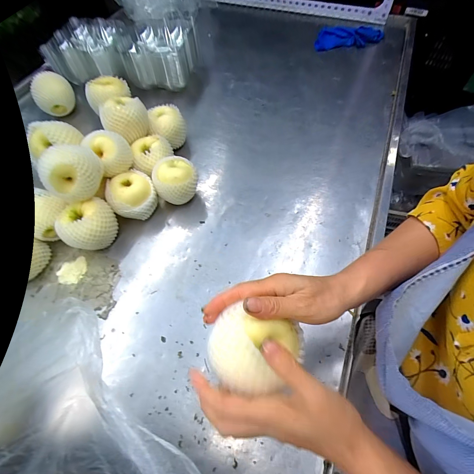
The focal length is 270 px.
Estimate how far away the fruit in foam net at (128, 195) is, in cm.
56.4
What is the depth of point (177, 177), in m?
0.536
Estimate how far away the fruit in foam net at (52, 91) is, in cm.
76.6
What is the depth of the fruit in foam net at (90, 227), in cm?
52.6
